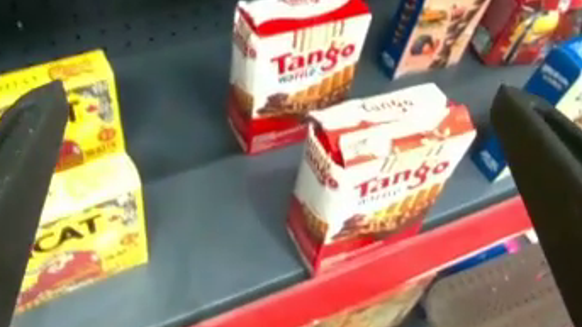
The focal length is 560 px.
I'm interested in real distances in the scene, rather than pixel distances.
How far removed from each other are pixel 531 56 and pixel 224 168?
36.0 centimetres

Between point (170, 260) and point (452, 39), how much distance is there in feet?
1.14

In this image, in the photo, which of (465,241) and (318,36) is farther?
(465,241)

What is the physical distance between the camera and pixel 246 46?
0.40m

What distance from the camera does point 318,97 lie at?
462 mm

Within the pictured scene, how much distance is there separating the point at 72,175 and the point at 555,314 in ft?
1.65

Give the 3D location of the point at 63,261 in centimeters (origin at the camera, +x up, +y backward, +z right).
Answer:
(-6.4, -35.5, -15.0)

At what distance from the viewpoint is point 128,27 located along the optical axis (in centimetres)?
51.6

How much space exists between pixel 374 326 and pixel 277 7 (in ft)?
1.75

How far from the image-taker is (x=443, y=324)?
50.6 centimetres

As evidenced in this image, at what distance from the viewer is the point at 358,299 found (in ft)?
1.52

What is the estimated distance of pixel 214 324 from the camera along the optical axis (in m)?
0.41

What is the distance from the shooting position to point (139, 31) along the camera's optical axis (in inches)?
20.67

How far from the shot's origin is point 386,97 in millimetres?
358

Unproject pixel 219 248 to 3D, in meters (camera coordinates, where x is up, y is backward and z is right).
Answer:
(-0.065, -0.432, -0.057)

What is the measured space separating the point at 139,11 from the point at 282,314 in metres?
0.30

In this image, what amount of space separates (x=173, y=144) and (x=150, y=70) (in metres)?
0.10

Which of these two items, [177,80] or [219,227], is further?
[177,80]

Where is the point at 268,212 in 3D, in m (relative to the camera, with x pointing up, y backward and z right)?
(-0.039, -0.456, -0.020)

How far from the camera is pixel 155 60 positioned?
1.774 feet

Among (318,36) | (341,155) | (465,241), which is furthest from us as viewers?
(465,241)

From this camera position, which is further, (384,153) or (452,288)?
(452,288)

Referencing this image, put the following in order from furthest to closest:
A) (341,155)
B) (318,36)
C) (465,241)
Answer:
(465,241) → (318,36) → (341,155)
